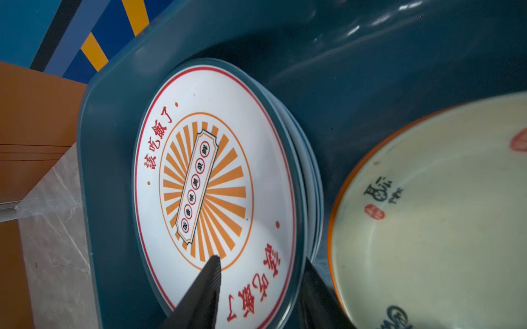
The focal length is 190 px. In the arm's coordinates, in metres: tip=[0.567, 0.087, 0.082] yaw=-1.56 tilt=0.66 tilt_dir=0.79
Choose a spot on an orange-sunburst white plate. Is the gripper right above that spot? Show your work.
Orange-sunburst white plate: at (205, 182)
Where the gripper would land: (266, 252)
Offset right in the image ≈ -0.059 m
Offset up in the image ≈ 0.034 m
Image right, in the arm's axes = (cos(yaw), sin(yaw)) = (cos(-1.56), sin(-1.56)) = (0.011, -1.000)
Image up, in the arm's axes = (-sin(yaw), cos(yaw)) = (1.000, 0.011)
Move = offset right × image right + offset up × image up = -0.059 × (0.011, -1.000) + 0.034 × (1.000, 0.011) = (0.033, 0.059) m
New position = tip + move = (0.567, 0.087) + (0.033, 0.059) = (0.600, 0.146) m
Length of the move = √(0.033² + 0.059²) = 0.068 m
Lined up (within 0.02 m)? 0.068 ≥ 0.02, so no
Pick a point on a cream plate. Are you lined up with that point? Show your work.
Cream plate: at (442, 213)
Where the gripper would land: (266, 252)
Offset right in the image ≈ 0.085 m
Offset up in the image ≈ 0.024 m
Image right, in the arm's axes = (cos(yaw), sin(yaw)) = (cos(-1.56), sin(-1.56)) = (0.011, -1.000)
Image up, in the arm's axes = (-sin(yaw), cos(yaw)) = (1.000, 0.011)
Move = offset right × image right + offset up × image up = 0.085 × (0.011, -1.000) + 0.024 × (1.000, 0.011) = (0.025, -0.085) m
New position = tip + move = (0.567, 0.087) + (0.025, -0.085) = (0.592, 0.002) m
Length of the move = √(0.025² + (-0.085)²) = 0.089 m
Lined up (within 0.02 m)? 0.089 ≥ 0.02, so no
